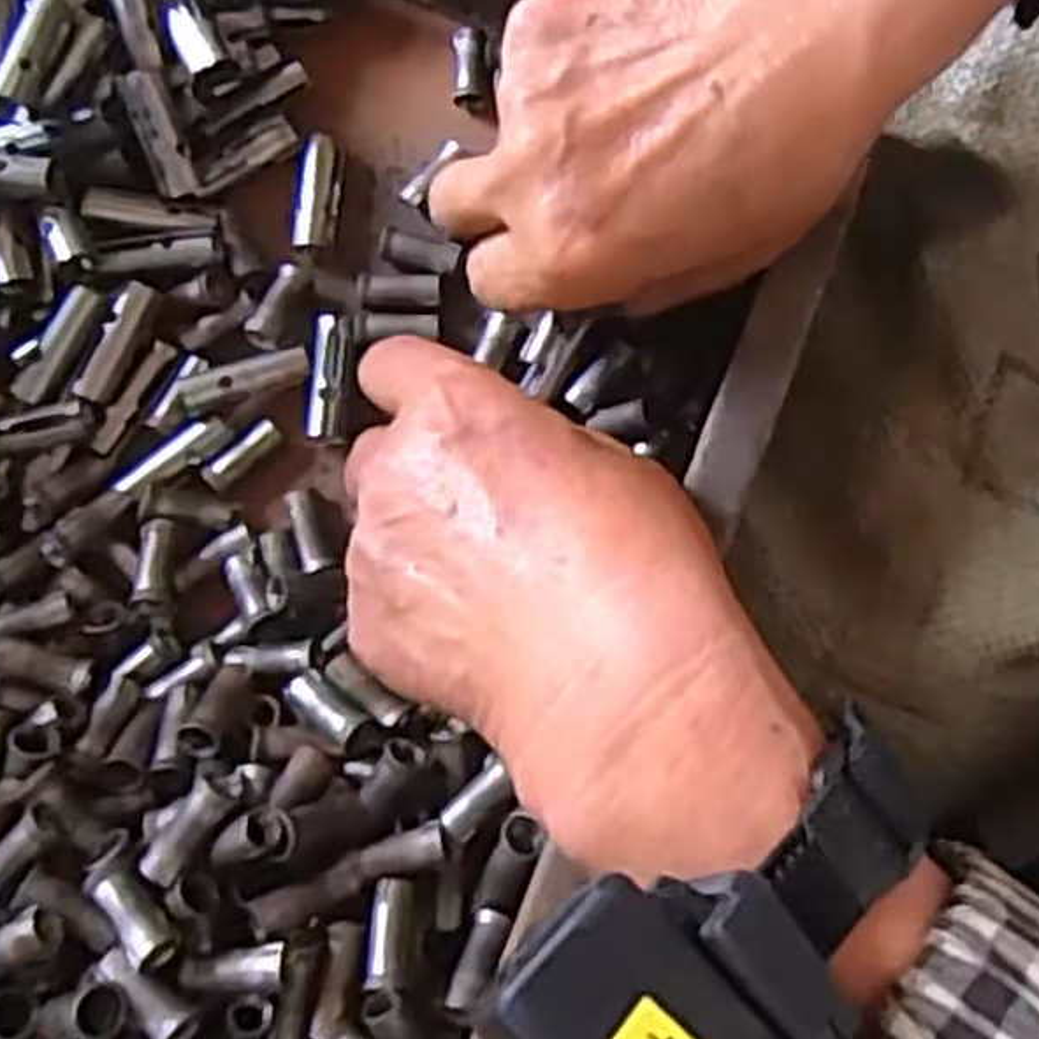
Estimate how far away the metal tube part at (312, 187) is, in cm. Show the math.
Opposite edges: (323, 133), (310, 255)
Physical size ≈ 3.8 cm
Apparent size = √((323 − 310)² + (255 − 133)²) = 123 px
Focal length ≈ 1210 px
Distance = focal length × physical size ÷ apparent size = 1210 × 3.8 ÷ 123 = 37.4 cm
